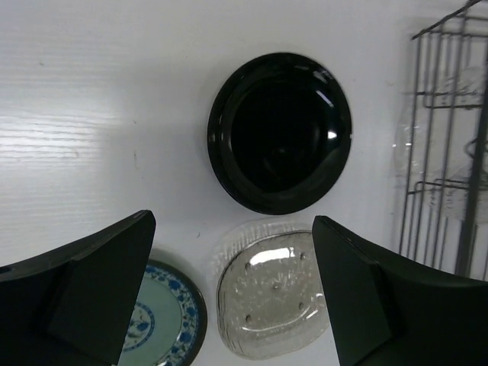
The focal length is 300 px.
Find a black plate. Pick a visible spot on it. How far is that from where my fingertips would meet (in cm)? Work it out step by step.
Where the fingertips would meet: at (231, 219), depth ~ 14.9 cm
Black plate: at (280, 126), depth ~ 28.9 cm
Forward = object depth - fingertip depth = 28.9 - 14.9 = 14.0 cm
Right of the fingertips ~ 4.1 cm
Down from the fingertips ~ -7.4 cm
Distance = sqrt(forward**2 + right**2 + down**2) = sqrt(14.0**2 + 4.1**2 + (-7.4)**2) = 16.4 cm
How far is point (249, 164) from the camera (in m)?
0.28
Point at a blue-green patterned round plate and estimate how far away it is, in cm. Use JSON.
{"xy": [165, 335], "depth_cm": 29.4}
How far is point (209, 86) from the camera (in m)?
0.26
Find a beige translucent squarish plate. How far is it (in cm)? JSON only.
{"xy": [271, 308], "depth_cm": 33.3}
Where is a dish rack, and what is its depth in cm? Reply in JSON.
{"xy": [444, 127], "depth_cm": 36.6}
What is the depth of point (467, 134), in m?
0.38
